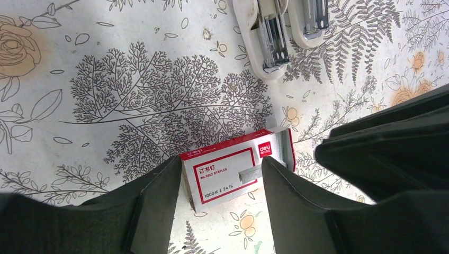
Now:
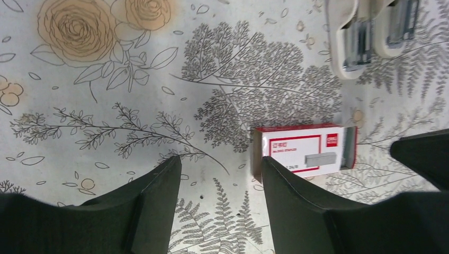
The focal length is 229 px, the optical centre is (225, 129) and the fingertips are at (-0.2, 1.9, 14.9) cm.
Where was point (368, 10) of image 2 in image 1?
[274, 6]
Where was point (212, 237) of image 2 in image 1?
out of view
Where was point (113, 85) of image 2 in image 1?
out of view
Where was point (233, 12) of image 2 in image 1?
[122, 35]
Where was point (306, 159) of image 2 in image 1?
[241, 175]
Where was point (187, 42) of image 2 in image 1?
[72, 81]
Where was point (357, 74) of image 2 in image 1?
[280, 73]
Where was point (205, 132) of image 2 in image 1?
[122, 174]
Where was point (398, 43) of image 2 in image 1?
[316, 32]
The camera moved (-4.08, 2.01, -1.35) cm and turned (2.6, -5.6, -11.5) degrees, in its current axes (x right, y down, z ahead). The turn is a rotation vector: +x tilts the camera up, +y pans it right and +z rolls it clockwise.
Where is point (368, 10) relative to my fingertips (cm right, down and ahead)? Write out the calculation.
Same point in image 1: (274, 6)
Lens distortion: small
Corrected for the turn = (274, 6) rotated by (-2.6, 5.6, 11.5) degrees = (319, 30)
Shift in x = 319 − 368 = -49 px
Pixels from centre = 319 − 225 = 94 px
Depth = (focal length × move right − pixels from centre × move ahead) ÷ shift = (229 × (-4.08) − 94 × (-1.35)) ÷ (-49) = (-934.32 − (-126.9)) ÷ (-49) = -807.42 ÷ (-49) = 16.5 cm
Right of the camera ≈ 10.5 cm
Down from the camera ≈ -8.7 cm
Offset = (right, down, depth) − fingertips = (10.5, -8.7, 16.5) − (-0.2, 1.9, 14.9) = (10.7, -10.6, 1.6) cm
Between the fingers? no
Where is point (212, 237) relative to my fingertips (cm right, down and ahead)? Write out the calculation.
Same point in image 1: out of view, so can't triangulate
Estimated depth ≈ 17.0 cm
Right of the camera = (x − centre x) × depth ÷ focal length = (212 − 225) × 17.0 ÷ 229 = -1.0 cm
Down from the camera = (y − centre y) × depth ÷ focal length = (237 − 129) × 17.0 ÷ 229 = 8.0 cm
Offset = (right, down, depth) − fingertips = (-1.0, 8.0, 17.0) − (-0.2, 1.9, 14.9) = (-0.8, 6.1, 2.1) cm
Between the fingers? no
